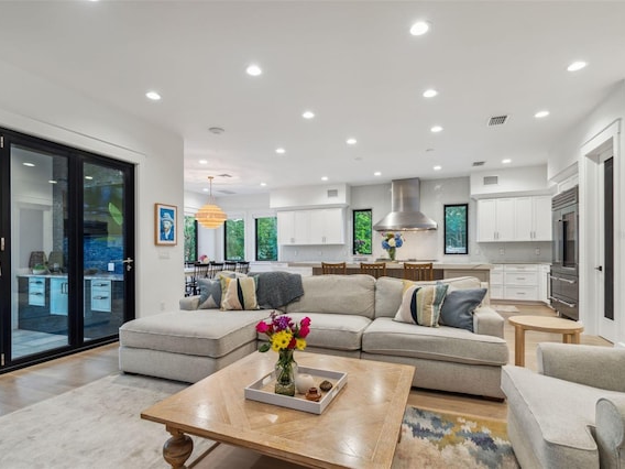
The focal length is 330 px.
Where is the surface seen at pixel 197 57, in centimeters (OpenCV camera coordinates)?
(-103, -157, 294)

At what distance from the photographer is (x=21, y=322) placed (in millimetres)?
3279

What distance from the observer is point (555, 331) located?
2.50 meters

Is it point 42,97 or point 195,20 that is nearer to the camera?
point 195,20

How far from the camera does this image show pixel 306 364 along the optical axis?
2.14 meters

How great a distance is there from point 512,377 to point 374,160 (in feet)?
16.8

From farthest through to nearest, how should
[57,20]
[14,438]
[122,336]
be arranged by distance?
1. [122,336]
2. [57,20]
3. [14,438]

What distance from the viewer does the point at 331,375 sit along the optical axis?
1932 millimetres

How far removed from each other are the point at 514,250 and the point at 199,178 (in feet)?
24.0

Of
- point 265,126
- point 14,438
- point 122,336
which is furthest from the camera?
point 265,126

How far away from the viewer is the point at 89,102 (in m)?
3.74

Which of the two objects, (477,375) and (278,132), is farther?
(278,132)

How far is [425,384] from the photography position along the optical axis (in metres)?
2.67

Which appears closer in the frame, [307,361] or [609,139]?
[307,361]

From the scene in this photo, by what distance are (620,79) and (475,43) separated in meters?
1.89

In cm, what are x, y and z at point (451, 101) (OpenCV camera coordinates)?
(161, -154, 392)

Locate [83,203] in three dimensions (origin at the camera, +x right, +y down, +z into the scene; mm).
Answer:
(-2684, -366, 3818)

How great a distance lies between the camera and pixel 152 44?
107 inches

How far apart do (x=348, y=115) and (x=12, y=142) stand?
3604 mm

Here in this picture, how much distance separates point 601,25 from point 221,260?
941 centimetres

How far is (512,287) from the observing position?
698 centimetres

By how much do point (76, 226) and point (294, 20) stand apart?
3.22 metres

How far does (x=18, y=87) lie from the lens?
308cm
